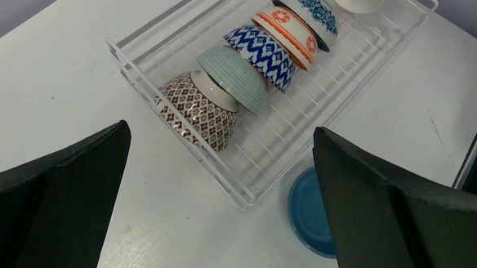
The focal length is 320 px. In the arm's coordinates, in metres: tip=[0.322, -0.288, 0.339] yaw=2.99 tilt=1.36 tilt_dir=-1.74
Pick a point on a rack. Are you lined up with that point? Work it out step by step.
Rack: at (269, 140)
Spot straight below the gripper: (204, 215)
Error right in the picture ≈ 0.092 m
Error up in the picture ≈ 0.110 m
Picture right, in the arm's axes = (cos(yaw), sin(yaw)) = (cos(2.99), sin(2.99)) = (-0.989, 0.151)
Picture up, in the arm's axes = (-sin(yaw), cos(yaw)) = (-0.151, -0.989)
Move = error right × picture right + error up × picture up = 0.092 × (-0.989, 0.151) + 0.110 × (-0.151, -0.989) = (-0.108, -0.095) m
Goal = tip + move = (0.322, -0.288) + (-0.108, -0.095) = (0.214, -0.383) m
Length of the move = √((-0.108)² + (-0.095)²) = 0.144 m
Lined up (within 0.02 m)? 0.144 ≥ 0.02, so no
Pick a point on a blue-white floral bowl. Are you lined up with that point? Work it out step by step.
Blue-white floral bowl: at (309, 6)
Spot straight below the gripper: (204, 215)
Error right in the picture ≈ 0.124 m
Error up in the picture ≈ 0.252 m
Picture right, in the arm's axes = (cos(yaw), sin(yaw)) = (cos(2.99), sin(2.99)) = (-0.989, 0.151)
Picture up, in the arm's axes = (-sin(yaw), cos(yaw)) = (-0.151, -0.989)
Move = error right × picture right + error up × picture up = 0.124 × (-0.989, 0.151) + 0.252 × (-0.151, -0.989) = (-0.161, -0.231) m
Goal = tip + move = (0.322, -0.288) + (-0.161, -0.231) = (0.161, -0.519) m
Length of the move = √((-0.161)² + (-0.231)²) = 0.282 m
Lined up (within 0.02 m)? 0.282 ≥ 0.02, so no
